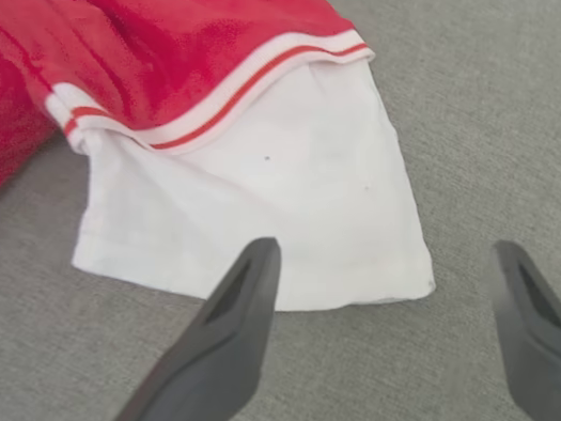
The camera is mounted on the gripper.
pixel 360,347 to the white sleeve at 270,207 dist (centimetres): 6.9
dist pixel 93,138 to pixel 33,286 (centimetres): 7.0
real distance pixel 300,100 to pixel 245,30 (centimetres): 4.0
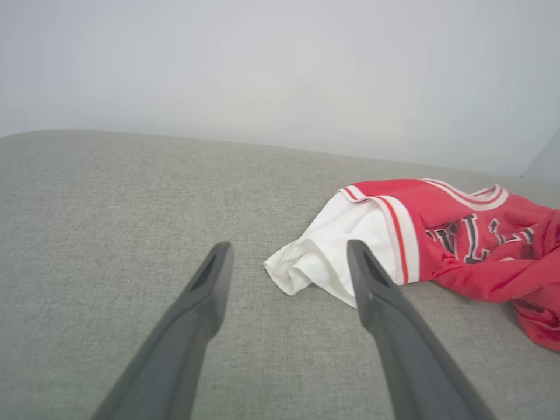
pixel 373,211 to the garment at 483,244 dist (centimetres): 12.3
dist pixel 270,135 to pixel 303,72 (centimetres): 12.7
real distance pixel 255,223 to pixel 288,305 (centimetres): 9.0
